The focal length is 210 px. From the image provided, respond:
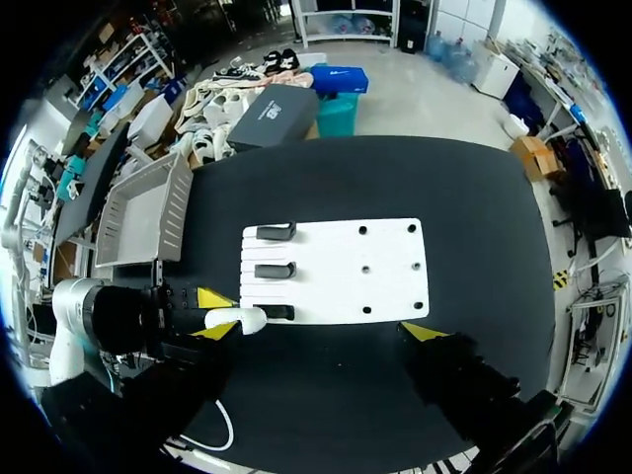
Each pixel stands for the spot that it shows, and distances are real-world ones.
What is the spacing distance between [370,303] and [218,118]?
0.895 meters

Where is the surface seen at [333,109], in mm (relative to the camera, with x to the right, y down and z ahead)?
(72, -777, 975)

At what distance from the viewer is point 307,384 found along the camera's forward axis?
0.280 m

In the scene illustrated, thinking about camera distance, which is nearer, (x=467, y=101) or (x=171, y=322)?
(x=171, y=322)

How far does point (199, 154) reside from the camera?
62.8 cm

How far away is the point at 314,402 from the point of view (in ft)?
0.889

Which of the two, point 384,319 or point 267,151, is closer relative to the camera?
point 384,319

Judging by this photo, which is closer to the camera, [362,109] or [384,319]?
[384,319]

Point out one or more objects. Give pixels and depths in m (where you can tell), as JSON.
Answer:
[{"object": "board", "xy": [341, 272], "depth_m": 0.308}, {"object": "case", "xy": [239, 318]}]

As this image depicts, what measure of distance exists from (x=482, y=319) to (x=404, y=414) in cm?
21.1

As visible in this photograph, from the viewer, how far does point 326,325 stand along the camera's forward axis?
11.81 inches

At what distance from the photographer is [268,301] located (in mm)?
310

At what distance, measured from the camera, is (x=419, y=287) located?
0.945 feet

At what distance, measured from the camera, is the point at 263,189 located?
1.210ft

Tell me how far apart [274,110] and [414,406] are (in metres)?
0.872

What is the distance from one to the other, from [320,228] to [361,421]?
33.6 centimetres

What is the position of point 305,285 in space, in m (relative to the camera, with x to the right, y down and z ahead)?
(-0.022, 0.057, 0.309)

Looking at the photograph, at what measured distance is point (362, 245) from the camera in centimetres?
31.4
